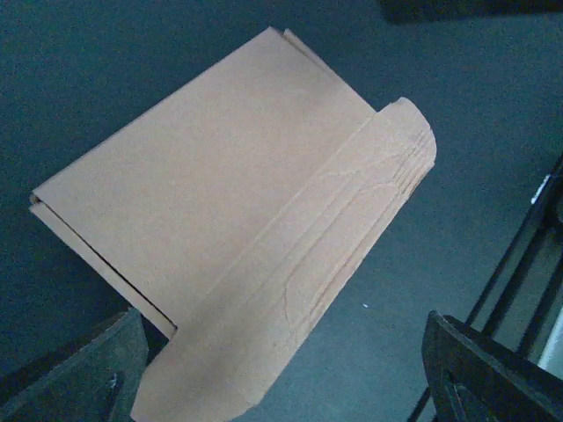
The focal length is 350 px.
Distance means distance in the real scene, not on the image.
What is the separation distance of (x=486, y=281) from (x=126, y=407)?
0.27 m

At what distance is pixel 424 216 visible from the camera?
270mm

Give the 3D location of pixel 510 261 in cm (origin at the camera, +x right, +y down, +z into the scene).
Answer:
(18.6, 3.9, 27.9)

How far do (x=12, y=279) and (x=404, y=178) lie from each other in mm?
229

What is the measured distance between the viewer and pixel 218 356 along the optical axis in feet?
0.50

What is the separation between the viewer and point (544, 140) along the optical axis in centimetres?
34.1

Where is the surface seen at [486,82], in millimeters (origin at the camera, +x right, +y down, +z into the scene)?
(207, -134, 348)

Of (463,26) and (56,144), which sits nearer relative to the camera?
(56,144)

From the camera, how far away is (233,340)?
0.16 m

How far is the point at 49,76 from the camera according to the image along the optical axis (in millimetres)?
227

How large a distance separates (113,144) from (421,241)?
0.715 feet

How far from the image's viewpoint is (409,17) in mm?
350

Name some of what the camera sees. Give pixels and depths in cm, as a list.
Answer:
- paper box (212, 193): 17.6 cm

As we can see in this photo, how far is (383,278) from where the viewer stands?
243 mm

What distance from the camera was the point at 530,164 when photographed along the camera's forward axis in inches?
12.77

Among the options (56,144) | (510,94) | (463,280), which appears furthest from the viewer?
(510,94)

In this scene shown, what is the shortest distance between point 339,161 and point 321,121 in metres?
0.03
